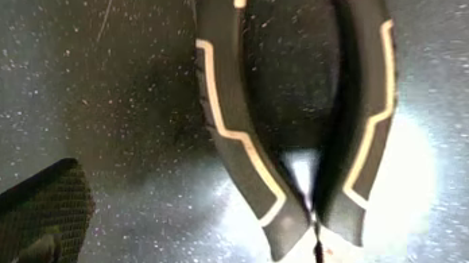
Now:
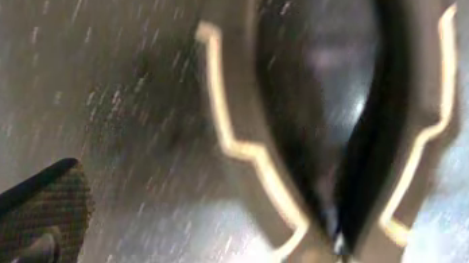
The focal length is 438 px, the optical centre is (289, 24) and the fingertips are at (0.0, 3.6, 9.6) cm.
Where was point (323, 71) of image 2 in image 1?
[294, 73]
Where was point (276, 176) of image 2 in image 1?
[259, 155]
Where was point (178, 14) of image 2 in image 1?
[180, 33]
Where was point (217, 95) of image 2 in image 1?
[211, 92]
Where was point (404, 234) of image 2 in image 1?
[363, 200]
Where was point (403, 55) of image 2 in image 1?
[356, 58]
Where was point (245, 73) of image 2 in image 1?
[232, 75]
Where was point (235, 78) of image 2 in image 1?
[224, 79]
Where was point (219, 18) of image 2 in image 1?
[211, 34]
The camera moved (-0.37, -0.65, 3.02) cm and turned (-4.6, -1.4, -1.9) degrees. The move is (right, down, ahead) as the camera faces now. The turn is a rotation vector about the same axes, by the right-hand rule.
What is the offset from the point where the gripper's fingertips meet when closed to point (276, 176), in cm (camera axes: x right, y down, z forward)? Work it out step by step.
Same point in image 1: (259, 155)
Lens distortion: small
Without the rotation = (259, 155) rotated by (4.6, 1.4, 1.9) degrees = (267, 116)
Parallax in y = 116 - 176 = -60 px
Pixels from centre = 116 - 24 = 92 px
Depth = (focal length × move down - pixels from centre × move ahead) / parallax = (438 × (-0.65) - 92 × 3.02) / (-60) = (-284.7 - 277.84) / (-60) = -562.54 / (-60) = 9.4 cm
Right of the camera = (x - centre x) × depth / focal length = (276 - 289) × 9.4 / 438 = -0.3 cm
Down from the camera = (y - centre y) × depth / focal length = (176 - 24) × 9.4 / 438 = 3.3 cm
Offset = (right, down, depth) - fingertips = (-0.3, 3.3, 9.4) - (0.0, 3.6, 9.6) = (-0.3, -0.3, -0.2) cm
Between the fingers? yes
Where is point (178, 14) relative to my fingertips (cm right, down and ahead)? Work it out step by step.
Same point in image 1: (180, 33)
Lens distortion: small
Without the rotation = (180, 33) rotated by (4.6, 1.4, 1.9) degrees = (191, -6)
Parallax in y = -6 - 14 = -20 px
Pixels from centre = -6 - 24 = -30 px
Depth = (focal length × move down - pixels from centre × move ahead) / parallax = (438 × (-0.65) - (-30) × 3.02) / (-20) = (-284.7 - (-90.6)) / (-20) = -194.1 / (-20) = 9.7 cm
Right of the camera = (x - centre x) × depth / focal length = (178 - 289) × 9.7 / 438 = -2.5 cm
Down from the camera = (y - centre y) × depth / focal length = (14 - 24) × 9.7 / 438 = -0.2 cm
Offset = (right, down, depth) - fingertips = (-2.5, -0.2, 9.7) - (0.0, 3.6, 9.6) = (-2.5, -3.8, 0.1) cm
Between the fingers? no
